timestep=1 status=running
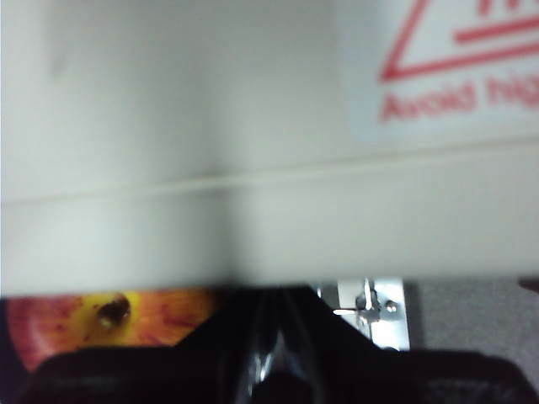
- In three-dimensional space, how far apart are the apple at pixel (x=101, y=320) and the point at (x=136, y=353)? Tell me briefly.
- Straight line: 0.064 meters.
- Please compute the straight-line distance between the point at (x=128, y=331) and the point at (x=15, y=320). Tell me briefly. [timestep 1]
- Straight line: 0.037 meters.
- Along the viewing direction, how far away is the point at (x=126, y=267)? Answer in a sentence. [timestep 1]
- It's about 0.056 meters away.
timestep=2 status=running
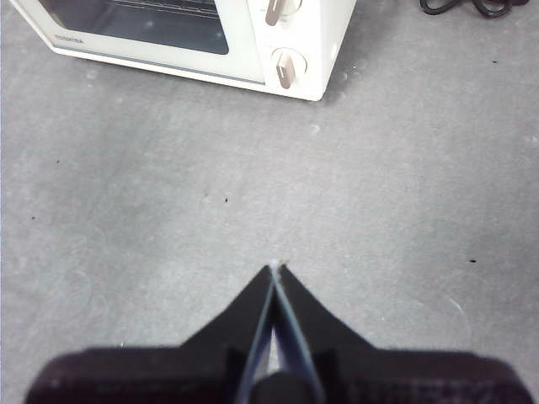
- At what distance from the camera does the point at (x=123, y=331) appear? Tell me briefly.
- Roughly 0.360 meters.
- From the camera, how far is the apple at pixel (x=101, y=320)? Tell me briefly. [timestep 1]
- 0.112 meters from the camera.
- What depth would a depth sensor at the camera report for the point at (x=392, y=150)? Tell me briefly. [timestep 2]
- Somewhere near 0.408 meters.
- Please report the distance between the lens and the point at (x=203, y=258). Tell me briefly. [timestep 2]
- Looks like 0.382 meters.
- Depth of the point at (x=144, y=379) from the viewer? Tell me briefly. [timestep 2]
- 0.052 meters from the camera.
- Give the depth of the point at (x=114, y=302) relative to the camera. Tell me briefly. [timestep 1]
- Somewhere near 0.113 meters.
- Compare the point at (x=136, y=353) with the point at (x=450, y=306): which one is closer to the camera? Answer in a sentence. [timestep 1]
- That would be the point at (x=136, y=353).
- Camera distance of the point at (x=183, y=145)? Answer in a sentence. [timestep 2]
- It's about 0.442 meters away.
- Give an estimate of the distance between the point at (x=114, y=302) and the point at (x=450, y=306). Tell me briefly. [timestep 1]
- 0.189 meters or so.
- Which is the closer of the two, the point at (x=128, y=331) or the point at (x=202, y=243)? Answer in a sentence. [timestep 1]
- The point at (x=202, y=243) is closest.
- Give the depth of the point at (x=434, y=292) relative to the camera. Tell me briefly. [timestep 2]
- Somewhere near 0.343 meters.
